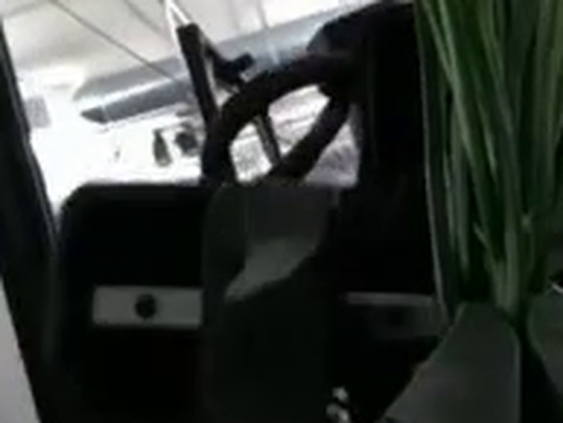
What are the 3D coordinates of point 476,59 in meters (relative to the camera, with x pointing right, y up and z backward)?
(0.025, 0.019, -0.115)

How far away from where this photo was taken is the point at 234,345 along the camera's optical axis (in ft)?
0.649

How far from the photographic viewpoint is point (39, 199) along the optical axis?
64.4 cm

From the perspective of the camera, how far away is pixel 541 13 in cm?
11.5

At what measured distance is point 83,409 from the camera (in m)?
0.230

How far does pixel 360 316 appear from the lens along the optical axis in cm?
20.5

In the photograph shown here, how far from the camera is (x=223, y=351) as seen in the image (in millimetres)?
198

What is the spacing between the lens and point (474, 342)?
0.296ft

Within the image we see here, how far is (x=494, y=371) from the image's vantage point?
0.271 feet

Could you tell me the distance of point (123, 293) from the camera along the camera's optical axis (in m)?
0.228
